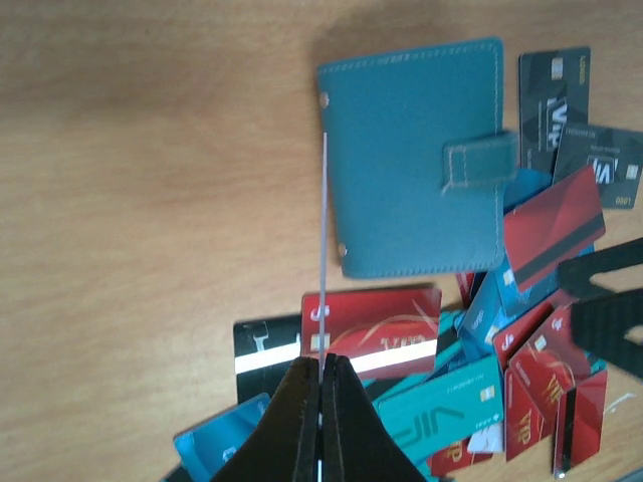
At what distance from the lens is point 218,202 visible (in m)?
0.188

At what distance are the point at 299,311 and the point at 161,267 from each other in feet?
0.246

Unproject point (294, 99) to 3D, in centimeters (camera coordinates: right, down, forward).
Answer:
(-1.1, -6.7, 18.9)

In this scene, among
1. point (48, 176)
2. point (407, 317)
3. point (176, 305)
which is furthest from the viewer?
point (407, 317)

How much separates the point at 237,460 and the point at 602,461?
1.355 feet

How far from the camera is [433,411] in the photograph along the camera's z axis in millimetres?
250

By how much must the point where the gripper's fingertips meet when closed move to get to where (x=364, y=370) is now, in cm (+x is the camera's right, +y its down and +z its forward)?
(2.6, 4.3, 13.4)

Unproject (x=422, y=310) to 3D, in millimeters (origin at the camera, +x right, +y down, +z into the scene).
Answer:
(62, 43, 234)

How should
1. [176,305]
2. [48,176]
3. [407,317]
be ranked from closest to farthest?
[48,176]
[176,305]
[407,317]

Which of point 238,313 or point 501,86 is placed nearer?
point 501,86

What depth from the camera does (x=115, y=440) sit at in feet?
0.640

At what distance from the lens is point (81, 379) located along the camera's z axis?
0.604ft

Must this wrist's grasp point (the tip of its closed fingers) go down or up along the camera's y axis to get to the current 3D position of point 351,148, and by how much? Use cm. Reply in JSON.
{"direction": "up", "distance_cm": 7.6}

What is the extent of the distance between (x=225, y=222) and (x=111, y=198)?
51 millimetres

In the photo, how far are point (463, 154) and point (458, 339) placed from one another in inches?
4.97

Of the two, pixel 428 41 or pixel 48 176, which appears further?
pixel 428 41

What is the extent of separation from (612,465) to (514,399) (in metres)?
0.168

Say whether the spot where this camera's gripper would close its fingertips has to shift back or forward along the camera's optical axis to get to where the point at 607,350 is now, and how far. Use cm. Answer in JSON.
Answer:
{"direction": "forward", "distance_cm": 2.9}

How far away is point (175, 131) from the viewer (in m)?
0.175

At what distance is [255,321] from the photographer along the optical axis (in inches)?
8.11

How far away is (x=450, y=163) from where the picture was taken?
0.579 feet

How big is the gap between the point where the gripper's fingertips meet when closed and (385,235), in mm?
106

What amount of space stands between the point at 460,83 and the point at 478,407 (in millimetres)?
206

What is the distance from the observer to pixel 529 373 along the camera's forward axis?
266 mm

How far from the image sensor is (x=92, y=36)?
15.8 centimetres

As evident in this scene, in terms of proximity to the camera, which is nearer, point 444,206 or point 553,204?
point 444,206

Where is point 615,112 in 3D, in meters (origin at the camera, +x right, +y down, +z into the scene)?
(0.196, -0.083, 0.257)
